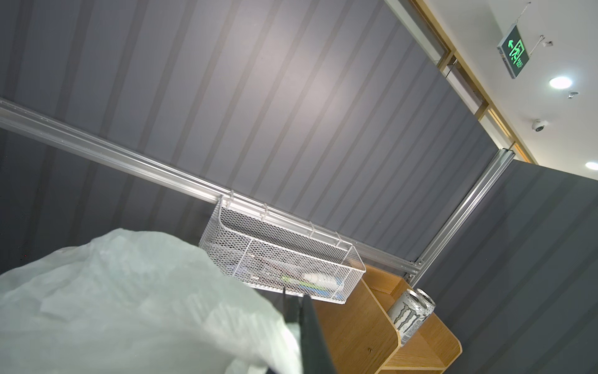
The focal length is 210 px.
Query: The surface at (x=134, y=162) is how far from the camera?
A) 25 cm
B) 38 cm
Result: B) 38 cm
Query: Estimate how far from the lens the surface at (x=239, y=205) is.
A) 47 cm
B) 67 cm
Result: A) 47 cm
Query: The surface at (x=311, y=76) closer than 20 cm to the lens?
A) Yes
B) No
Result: B) No
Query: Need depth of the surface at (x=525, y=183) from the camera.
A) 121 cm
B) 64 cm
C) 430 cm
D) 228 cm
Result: B) 64 cm
